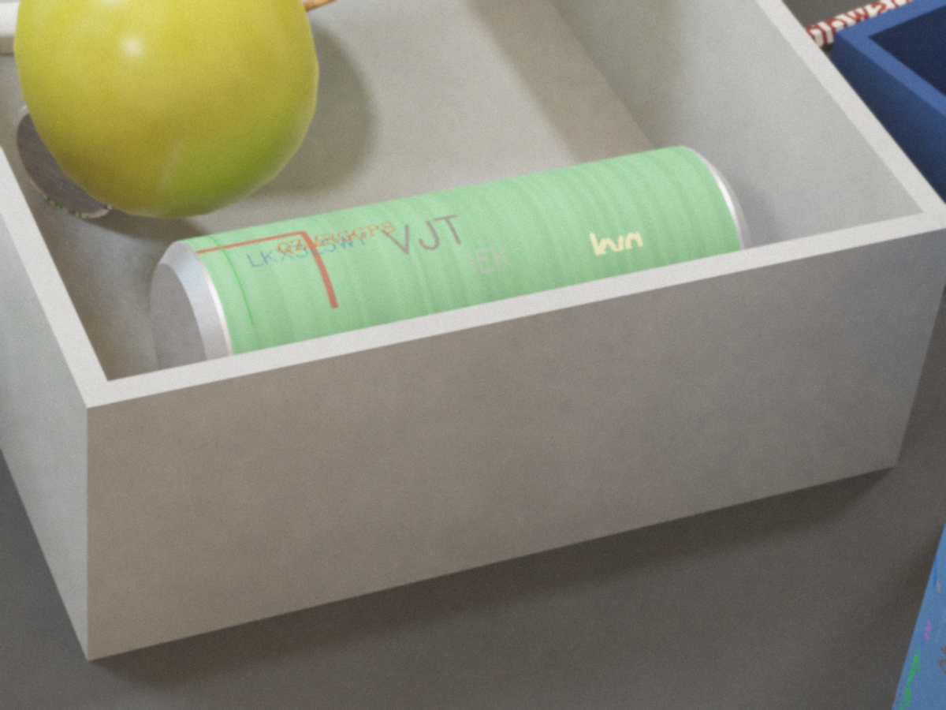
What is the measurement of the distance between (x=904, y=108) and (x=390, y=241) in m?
0.17

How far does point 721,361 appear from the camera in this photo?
0.62m

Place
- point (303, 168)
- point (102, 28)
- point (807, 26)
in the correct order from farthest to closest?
point (807, 26)
point (303, 168)
point (102, 28)

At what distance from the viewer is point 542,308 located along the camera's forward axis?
1.938 feet

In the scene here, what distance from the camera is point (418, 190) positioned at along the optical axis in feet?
2.40

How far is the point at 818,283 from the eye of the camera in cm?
61.9

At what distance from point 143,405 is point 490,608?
0.11 meters

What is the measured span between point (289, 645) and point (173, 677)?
0.088 feet

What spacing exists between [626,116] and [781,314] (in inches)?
6.06

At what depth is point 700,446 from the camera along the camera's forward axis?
640 millimetres

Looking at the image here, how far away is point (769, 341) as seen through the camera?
0.62 metres

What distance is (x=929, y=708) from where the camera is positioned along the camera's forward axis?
0.56 metres

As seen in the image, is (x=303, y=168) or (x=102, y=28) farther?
(x=303, y=168)

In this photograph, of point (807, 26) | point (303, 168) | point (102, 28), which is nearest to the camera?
point (102, 28)

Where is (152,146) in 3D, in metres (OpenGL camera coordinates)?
(-0.072, 0.047, -0.631)

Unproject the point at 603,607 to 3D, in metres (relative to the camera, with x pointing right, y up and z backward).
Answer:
(0.029, -0.056, -0.632)

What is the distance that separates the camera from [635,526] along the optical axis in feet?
2.13

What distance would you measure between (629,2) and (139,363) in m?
0.17

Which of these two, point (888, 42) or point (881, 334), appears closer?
point (881, 334)

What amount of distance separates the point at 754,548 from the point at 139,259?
170 mm

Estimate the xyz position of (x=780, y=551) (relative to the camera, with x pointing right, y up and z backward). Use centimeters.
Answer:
(7.1, -4.5, -65.0)

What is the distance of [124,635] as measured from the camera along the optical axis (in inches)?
23.84
